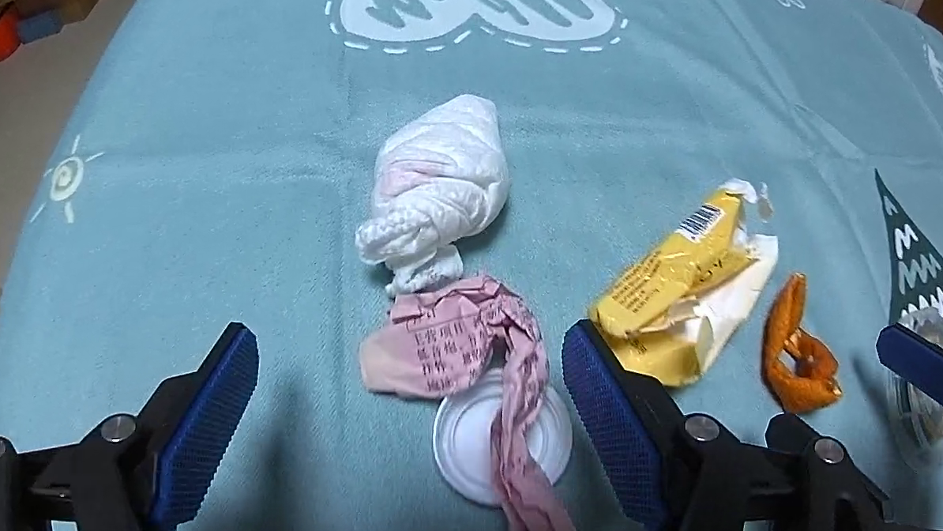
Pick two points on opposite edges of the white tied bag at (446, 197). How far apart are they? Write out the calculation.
Physical size ≈ 4.2 cm
Endpoints: (374, 178), (499, 212)
Size in pixels = √((499 − 374)² + (212 − 178)²) = 130 px
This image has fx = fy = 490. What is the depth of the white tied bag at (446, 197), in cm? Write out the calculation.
Depth = focal length × physical size / size in pixels = 490 × 4.2 / 130 = 15.8 cm
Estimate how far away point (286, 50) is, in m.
0.23
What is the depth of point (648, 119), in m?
0.21
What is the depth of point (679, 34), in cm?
24.7
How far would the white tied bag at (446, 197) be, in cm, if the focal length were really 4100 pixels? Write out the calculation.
Depth = focal length × physical size / size in pixels = 4100 × 4.2 / 130 = 132.5 cm
